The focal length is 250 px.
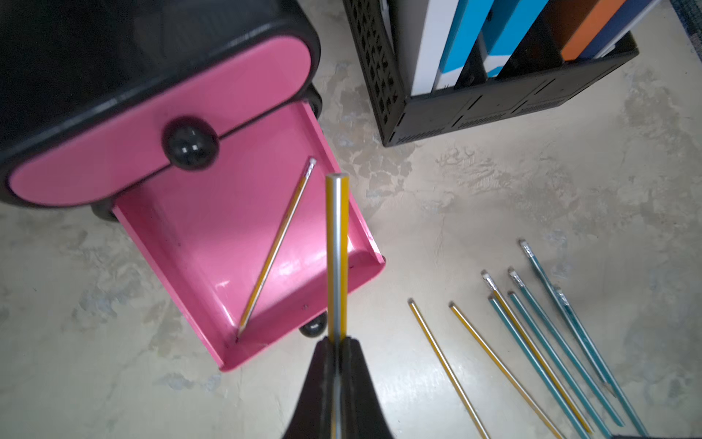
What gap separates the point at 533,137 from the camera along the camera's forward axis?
0.322 m

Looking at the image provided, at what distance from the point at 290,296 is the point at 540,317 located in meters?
0.286

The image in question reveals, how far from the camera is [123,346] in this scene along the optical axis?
10.38 inches

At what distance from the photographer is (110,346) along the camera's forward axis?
10.37 inches

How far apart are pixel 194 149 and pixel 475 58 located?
0.824ft

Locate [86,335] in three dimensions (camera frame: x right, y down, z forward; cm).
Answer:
(-27.4, 12.3, 26.4)

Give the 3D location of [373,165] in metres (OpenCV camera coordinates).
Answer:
(0.040, -0.057, 0.306)

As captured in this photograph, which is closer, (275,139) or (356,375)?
(356,375)

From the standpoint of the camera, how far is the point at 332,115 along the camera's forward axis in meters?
0.314

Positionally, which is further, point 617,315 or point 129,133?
point 617,315

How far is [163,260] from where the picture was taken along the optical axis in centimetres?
20.5

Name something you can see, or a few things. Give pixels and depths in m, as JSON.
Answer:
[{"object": "small black rounded chest", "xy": [113, 57], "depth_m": 0.117}, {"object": "loose yellow-gold pencils", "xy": [444, 365], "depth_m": 0.272}, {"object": "teal-green pencils", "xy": [558, 360], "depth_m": 0.276}]

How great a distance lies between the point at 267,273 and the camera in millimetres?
235

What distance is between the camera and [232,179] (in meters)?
0.225

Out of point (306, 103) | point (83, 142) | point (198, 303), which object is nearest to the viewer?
point (83, 142)

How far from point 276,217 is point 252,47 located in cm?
14.0

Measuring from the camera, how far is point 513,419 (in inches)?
10.54
